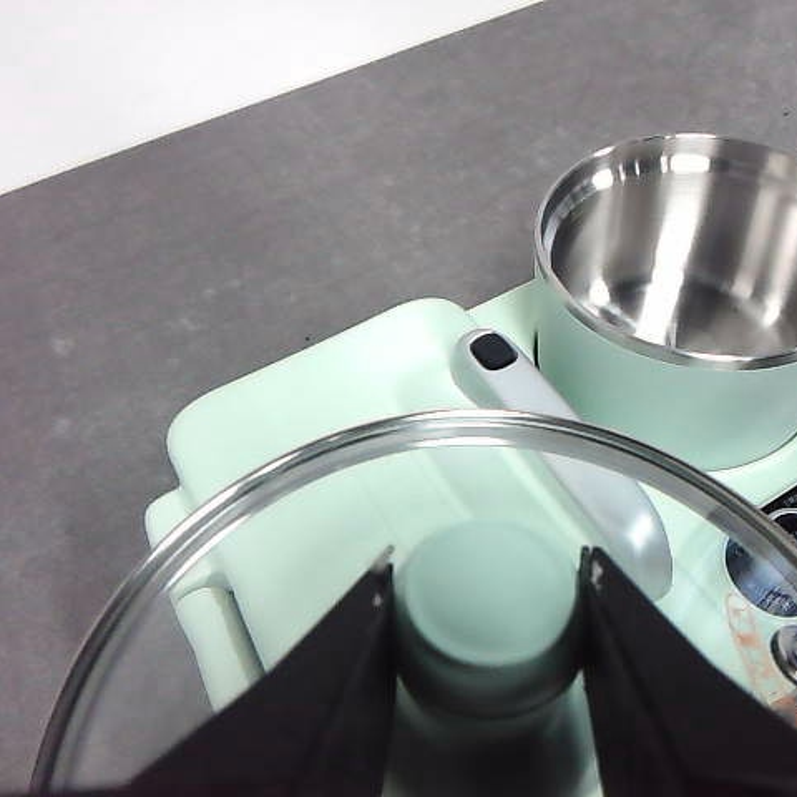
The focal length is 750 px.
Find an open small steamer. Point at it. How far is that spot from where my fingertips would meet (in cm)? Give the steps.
Where the fingertips would meet: pixel (495, 580), depth ≈ 12.3 cm
Open small steamer: pixel (701, 317), depth ≈ 42.5 cm
Forward = object depth − fingertip depth = 42.5 − 12.3 = 30.2 cm
Right of the fingertips ≈ 11.8 cm
Down from the fingertips ≈ -7.6 cm
Distance = √(forward² + right² + down²) = √(30.2² + 11.8² + (-7.6)²) = 33.3 cm
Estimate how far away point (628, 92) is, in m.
0.677
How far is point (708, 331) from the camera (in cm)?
42.3
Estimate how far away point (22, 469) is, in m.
0.454
